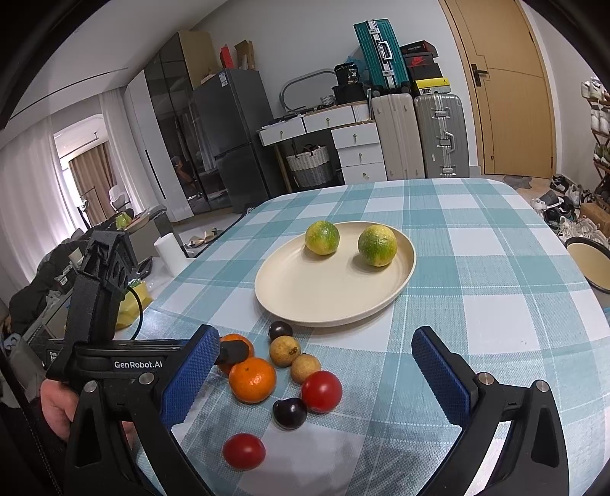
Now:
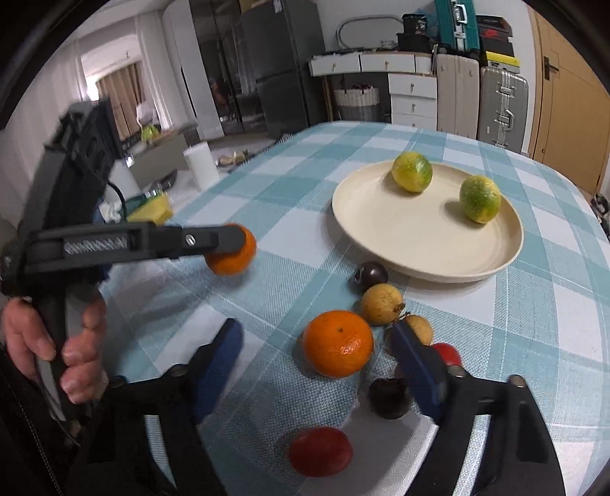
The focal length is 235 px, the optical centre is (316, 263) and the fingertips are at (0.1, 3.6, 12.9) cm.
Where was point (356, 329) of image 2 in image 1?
[259, 367]
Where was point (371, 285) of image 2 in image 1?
[275, 338]
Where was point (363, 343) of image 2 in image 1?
[264, 377]
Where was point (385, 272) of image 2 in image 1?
[289, 327]
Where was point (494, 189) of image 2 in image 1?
[385, 234]
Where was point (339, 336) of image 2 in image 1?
[246, 373]
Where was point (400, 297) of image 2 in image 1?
[295, 343]
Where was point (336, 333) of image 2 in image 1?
[244, 371]
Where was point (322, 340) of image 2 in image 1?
[237, 378]
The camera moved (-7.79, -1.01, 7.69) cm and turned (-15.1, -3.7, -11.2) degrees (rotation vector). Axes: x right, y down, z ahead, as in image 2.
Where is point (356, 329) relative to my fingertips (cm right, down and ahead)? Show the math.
Same point in image 1: (259, 367)
Lens distortion: too large to triangulate
Depth ≈ 14.3 cm
Right of the camera ≈ 2.6 cm
Down from the camera ≈ 4.1 cm
Offset = (right, down, depth) - fingertips = (2.6, 4.1, 14.3) - (0.1, 3.6, 12.9) = (2.5, 0.5, 1.4) cm
Is that point where the fingertips would close? maybe
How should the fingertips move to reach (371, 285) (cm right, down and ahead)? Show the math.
Same point in image 1: (275, 338)
Lens distortion: small
Corrected for the turn = (275, 338) rotated by (15.1, 3.7, 11.2) degrees = (285, 266)
Shift in x = 285 - 371 = -86 px
Pixels from centre = 285 - 316 = -31 px
Depth = (focal length * move right - pixels from centre * move ahead) / shift = (235 * (-7.79) - (-31) * 7.69) / (-86) = (-1830.65 - (-238.39)) / (-86) = -1592.26 / (-86) = 18.5 cm
Right of the camera ≈ 4.5 cm
Down from the camera ≈ 1.7 cm
Offset = (right, down, depth) - fingertips = (4.5, 1.7, 18.5) - (0.1, 3.6, 12.9) = (4.4, -1.9, 5.6) cm
Is that point where the fingertips would close? no
